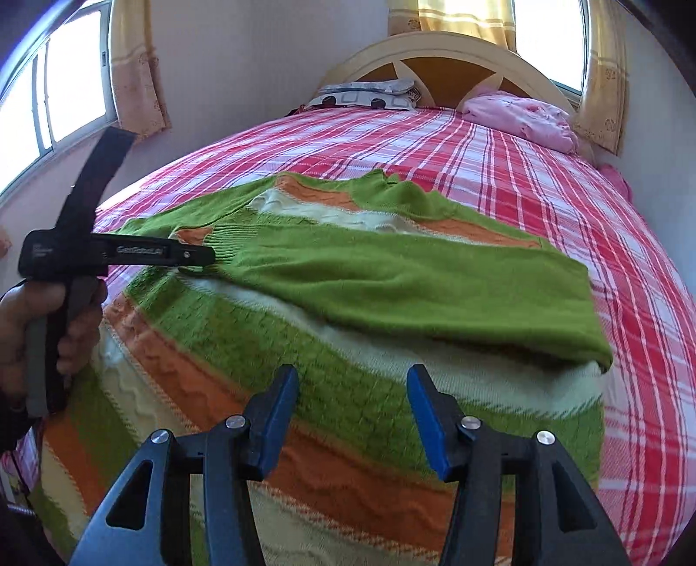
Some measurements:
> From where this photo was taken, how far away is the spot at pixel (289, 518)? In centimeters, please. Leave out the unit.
8.2
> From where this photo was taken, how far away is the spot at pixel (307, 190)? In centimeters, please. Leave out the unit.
32.4
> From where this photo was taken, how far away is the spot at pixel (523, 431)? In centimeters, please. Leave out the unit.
10.9
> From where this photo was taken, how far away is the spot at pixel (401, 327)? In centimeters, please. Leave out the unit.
15.8
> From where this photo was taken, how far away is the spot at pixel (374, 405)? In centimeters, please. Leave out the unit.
12.8
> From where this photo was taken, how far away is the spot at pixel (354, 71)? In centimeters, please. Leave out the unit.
124.2
